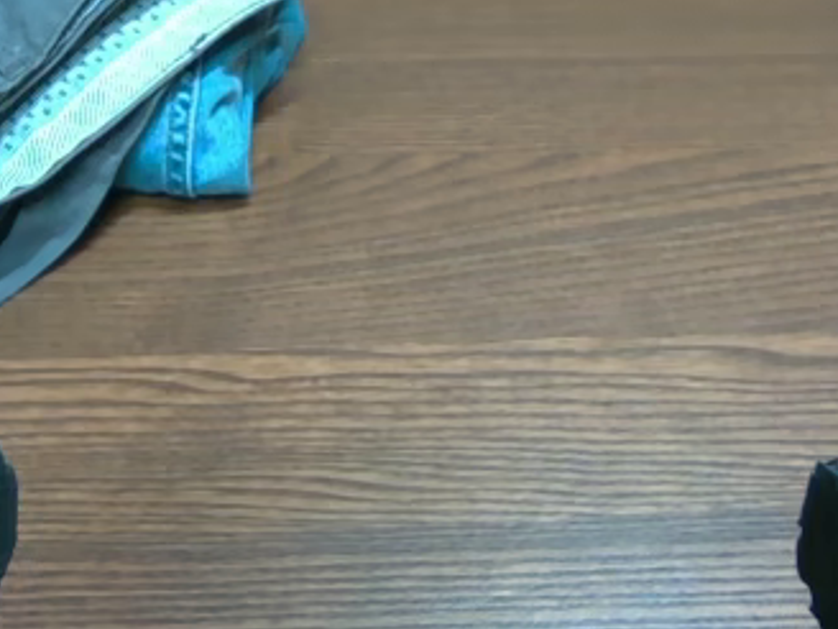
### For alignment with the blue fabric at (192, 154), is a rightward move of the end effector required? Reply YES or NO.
NO

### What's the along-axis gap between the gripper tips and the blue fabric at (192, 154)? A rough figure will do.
26 cm

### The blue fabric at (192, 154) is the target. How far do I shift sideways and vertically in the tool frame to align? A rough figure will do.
left 10 cm and down 7 cm

